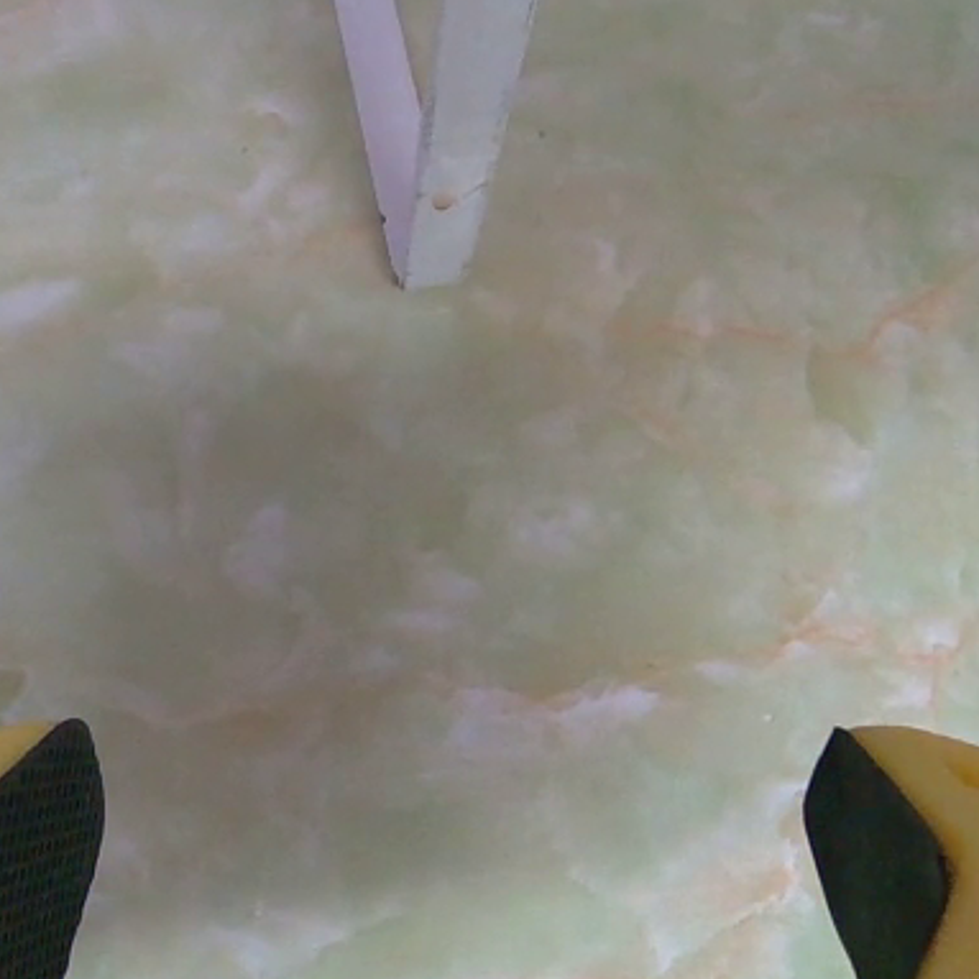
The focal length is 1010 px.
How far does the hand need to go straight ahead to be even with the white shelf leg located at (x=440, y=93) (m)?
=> 0.06
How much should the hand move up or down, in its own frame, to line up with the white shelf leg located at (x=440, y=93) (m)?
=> up: 0.04
